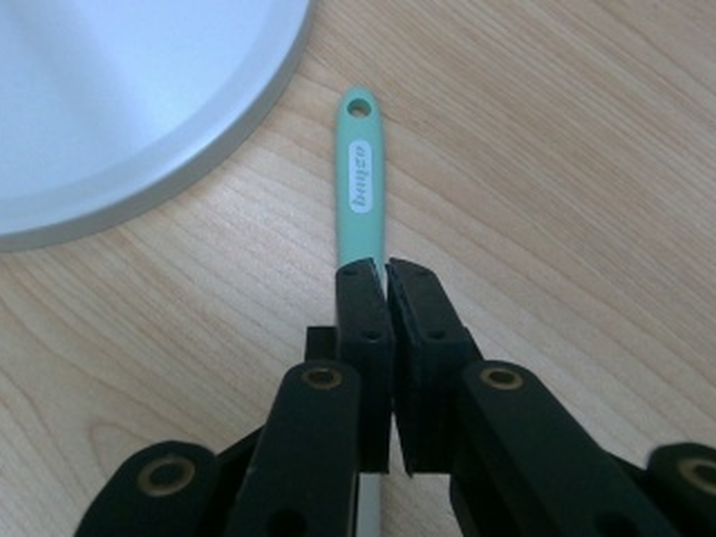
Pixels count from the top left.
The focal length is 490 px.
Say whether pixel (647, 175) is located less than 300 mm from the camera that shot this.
Yes
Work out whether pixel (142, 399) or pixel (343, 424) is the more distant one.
Pixel (142, 399)
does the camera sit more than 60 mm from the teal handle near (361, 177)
Yes
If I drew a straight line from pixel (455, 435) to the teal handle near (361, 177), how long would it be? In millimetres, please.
Around 92 mm
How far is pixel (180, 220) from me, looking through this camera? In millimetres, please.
Around 149 mm
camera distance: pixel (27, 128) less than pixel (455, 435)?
No
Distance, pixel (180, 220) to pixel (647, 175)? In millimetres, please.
Around 153 mm
